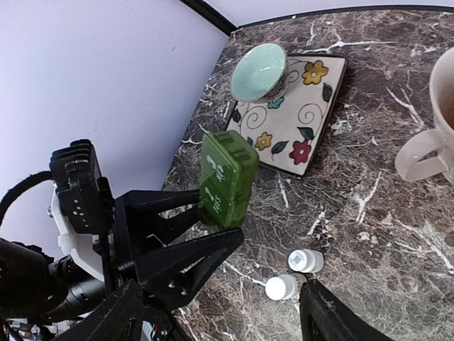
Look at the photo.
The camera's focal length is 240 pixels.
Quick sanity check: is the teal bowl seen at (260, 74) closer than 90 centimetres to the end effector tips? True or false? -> true
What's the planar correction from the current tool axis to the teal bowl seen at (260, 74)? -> right by 7.0 centimetres, up by 6.7 centimetres
